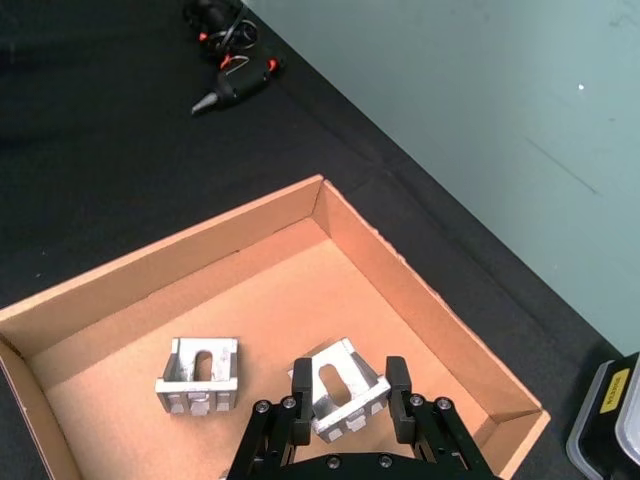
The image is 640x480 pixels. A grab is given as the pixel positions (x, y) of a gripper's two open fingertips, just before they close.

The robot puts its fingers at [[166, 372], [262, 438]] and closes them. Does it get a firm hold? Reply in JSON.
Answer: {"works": false, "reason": "blocked"}

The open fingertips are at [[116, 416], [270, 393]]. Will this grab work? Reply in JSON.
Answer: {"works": true}

